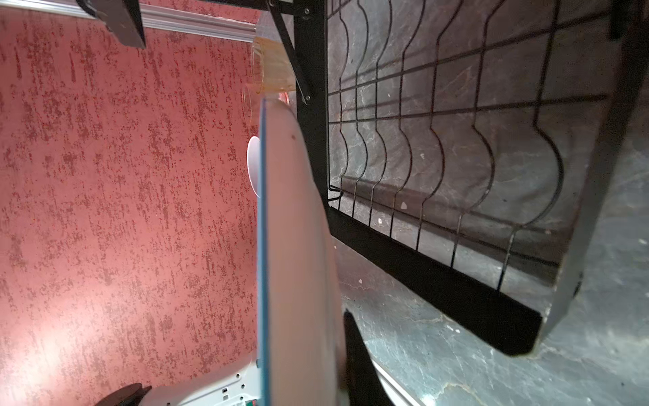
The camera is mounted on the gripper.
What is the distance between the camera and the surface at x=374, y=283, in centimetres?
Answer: Looks like 33.7 cm.
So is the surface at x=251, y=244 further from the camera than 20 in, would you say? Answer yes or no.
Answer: yes
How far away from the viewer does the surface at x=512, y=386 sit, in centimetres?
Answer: 19.0 cm from the camera.
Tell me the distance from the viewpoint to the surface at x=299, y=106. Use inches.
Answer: The camera is 12.3 in from the surface at x=299, y=106.
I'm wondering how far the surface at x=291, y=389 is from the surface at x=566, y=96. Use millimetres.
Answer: I get 201 mm.
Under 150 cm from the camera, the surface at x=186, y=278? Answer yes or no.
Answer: yes
